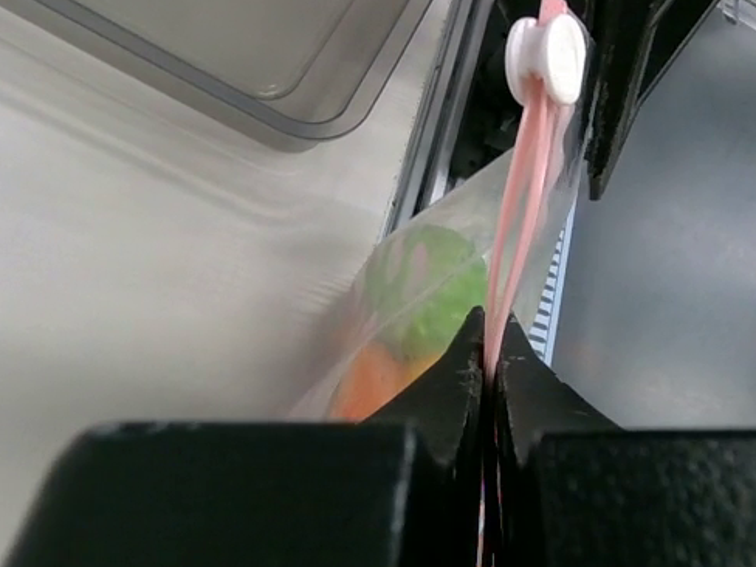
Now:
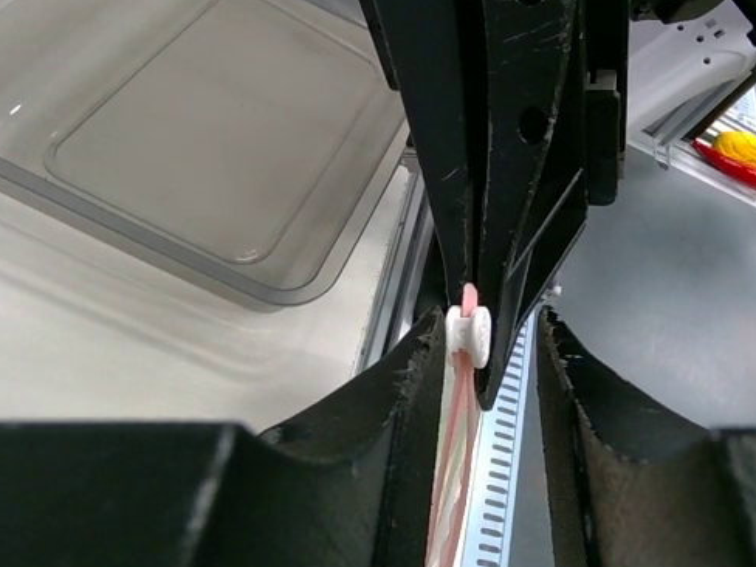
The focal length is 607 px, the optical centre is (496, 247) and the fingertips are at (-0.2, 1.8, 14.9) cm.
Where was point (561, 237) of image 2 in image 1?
[692, 10]
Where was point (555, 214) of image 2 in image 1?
out of view
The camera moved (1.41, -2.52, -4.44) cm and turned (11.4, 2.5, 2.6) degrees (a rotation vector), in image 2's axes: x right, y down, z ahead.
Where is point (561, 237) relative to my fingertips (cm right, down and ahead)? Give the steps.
Match in image 1: (692, 10)
Lens distortion: small
Corrected for the turn = (692, 10) rotated by (-11.4, -2.5, -2.6) degrees = (646, 135)
Disparity in y = 135 − 237 = -102 px
Pixels from centre = 135 − 247 = -112 px
Depth = (focal length × move down − pixels from centre × move ahead) ÷ disparity = (607 × (-2.52) − (-112) × (-4.44)) ÷ (-102) = (-1529.64 − 497.28) ÷ (-102) = -2026.92 ÷ (-102) = 19.9 cm
Right of the camera = (x − centre x) × depth ÷ focal length = (561 − 496) × 19.9 ÷ 607 = 2.1 cm
Down from the camera = (y − centre y) × depth ÷ focal length = (237 − 247) × 19.9 ÷ 607 = -0.3 cm
Offset = (right, down, depth) − fingertips = (2.1, -0.3, 19.9) − (-0.2, 1.8, 14.9) = (2.3, -2.1, 5.0) cm
Between the fingers? no
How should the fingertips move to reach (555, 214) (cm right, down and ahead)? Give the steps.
Match in image 1: out of view, so can't triangulate
Depth ≈ 18.4 cm
Right of the camera = (x − centre x) × depth ÷ focal length = (555 − 496) × 18.4 ÷ 607 = 1.8 cm
Down from the camera = (y − centre y) × depth ÷ focal length = (214 − 247) × 18.4 ÷ 607 = -1.0 cm
Offset = (right, down, depth) − fingertips = (1.8, -1.0, 18.4) − (-0.2, 1.8, 14.9) = (2.0, -2.8, 3.5) cm
Between the fingers? no
